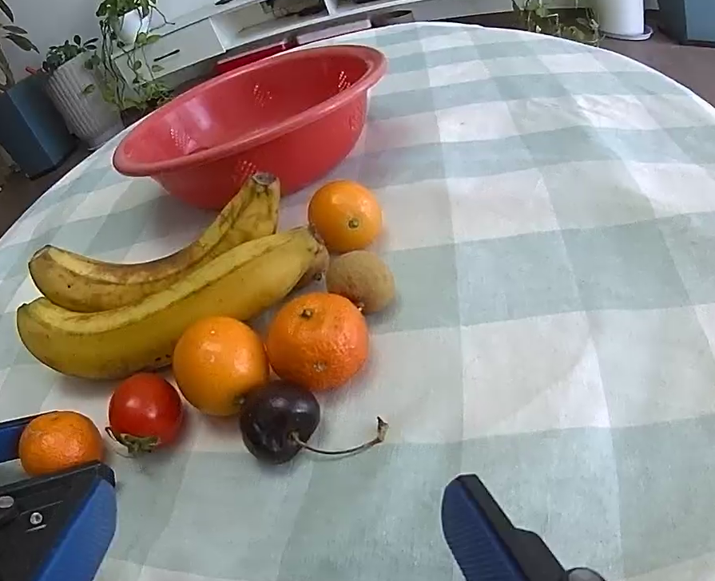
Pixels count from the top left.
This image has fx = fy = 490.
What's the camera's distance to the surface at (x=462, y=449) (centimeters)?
15.5
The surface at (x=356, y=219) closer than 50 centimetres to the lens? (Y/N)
Y
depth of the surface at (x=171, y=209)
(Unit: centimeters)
34.0
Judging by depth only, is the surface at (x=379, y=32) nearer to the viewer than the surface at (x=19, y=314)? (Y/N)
N
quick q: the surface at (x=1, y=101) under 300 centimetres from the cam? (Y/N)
Y
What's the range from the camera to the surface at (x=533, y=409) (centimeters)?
15.9
